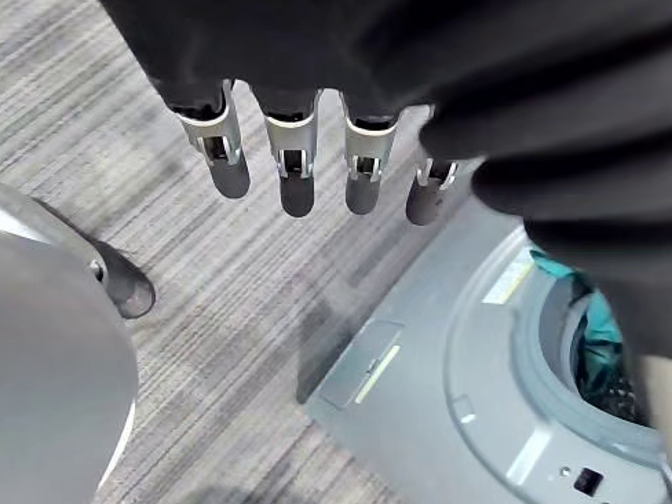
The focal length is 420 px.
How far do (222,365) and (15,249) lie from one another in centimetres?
46.4

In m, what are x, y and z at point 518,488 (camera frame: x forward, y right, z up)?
(0.293, 0.137, -0.177)

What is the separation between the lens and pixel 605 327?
0.391 m

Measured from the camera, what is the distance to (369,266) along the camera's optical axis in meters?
0.713

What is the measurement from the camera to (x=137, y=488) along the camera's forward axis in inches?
22.71

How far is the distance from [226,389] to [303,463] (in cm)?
18.0

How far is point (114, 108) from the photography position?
585mm

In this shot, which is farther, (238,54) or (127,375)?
(127,375)

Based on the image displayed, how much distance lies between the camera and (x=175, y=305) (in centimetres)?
60.1

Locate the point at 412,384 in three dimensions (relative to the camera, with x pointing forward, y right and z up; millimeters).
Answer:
(468, 89, -154)

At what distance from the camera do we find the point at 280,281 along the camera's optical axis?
0.656 meters

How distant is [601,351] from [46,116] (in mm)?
694

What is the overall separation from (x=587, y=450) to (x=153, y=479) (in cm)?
55.6

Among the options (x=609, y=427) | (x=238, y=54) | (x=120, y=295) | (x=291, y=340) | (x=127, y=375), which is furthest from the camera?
(x=291, y=340)

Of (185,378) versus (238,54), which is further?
(185,378)

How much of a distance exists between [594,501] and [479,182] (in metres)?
0.295

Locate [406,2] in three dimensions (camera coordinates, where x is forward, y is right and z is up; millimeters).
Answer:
(46, 8, 27)

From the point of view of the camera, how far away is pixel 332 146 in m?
0.693

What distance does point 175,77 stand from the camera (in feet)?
0.269

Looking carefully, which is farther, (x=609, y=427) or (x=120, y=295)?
(x=120, y=295)

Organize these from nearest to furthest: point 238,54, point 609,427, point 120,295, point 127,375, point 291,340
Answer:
point 238,54 → point 127,375 → point 609,427 → point 120,295 → point 291,340

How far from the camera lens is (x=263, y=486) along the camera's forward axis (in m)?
0.638

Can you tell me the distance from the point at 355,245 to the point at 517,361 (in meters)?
0.370
